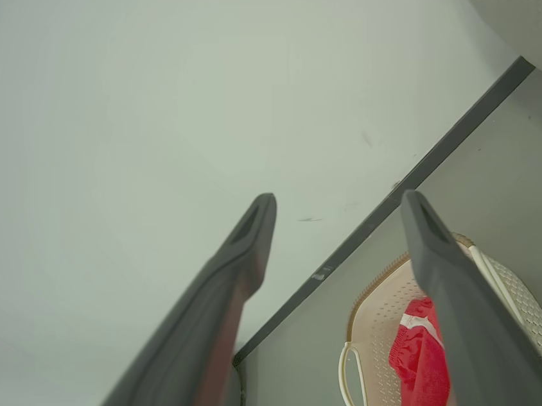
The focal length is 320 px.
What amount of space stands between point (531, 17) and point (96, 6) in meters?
0.530

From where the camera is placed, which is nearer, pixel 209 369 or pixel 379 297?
pixel 209 369

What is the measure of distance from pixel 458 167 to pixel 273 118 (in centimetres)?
38.5

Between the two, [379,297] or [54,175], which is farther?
[54,175]

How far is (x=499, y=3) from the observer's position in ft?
0.926

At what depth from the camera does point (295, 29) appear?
0.471 m

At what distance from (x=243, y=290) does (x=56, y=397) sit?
192.9 cm

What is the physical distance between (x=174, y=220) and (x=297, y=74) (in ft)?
1.445

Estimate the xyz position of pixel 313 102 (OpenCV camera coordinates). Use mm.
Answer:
(76, -179, 554)

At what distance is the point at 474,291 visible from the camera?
6.3 cm

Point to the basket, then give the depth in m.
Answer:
(380, 321), 0.545 m

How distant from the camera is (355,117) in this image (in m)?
0.572

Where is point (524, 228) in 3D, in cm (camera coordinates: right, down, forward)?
(39.5, 4.2, 43.9)

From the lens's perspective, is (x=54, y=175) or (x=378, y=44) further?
(x=54, y=175)

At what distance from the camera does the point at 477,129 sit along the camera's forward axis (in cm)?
57.7

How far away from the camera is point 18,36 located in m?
0.488

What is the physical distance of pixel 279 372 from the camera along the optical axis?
39.73 inches

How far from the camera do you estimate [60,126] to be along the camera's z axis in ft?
1.962
